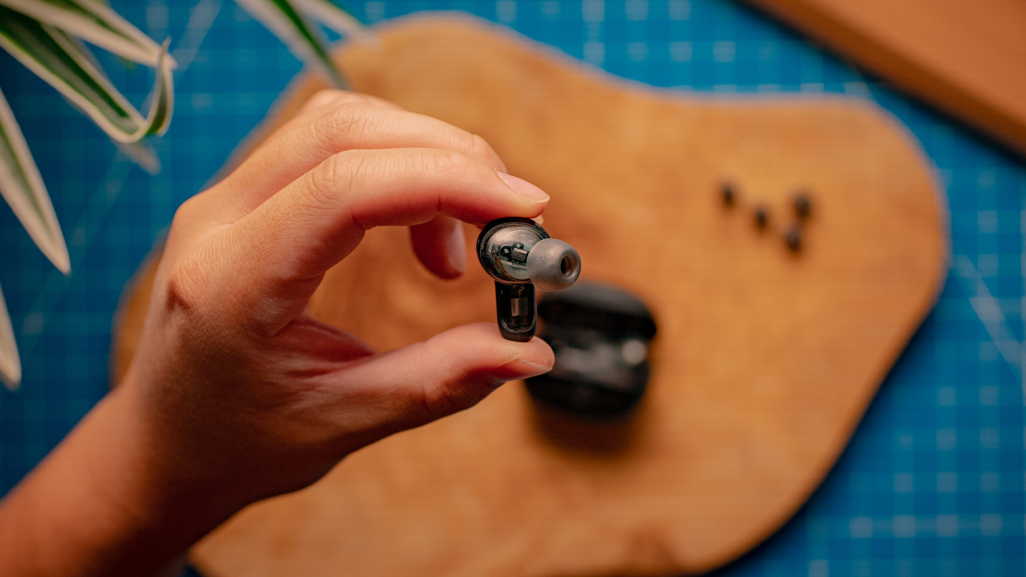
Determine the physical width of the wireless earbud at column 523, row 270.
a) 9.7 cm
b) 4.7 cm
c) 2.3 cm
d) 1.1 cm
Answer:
c
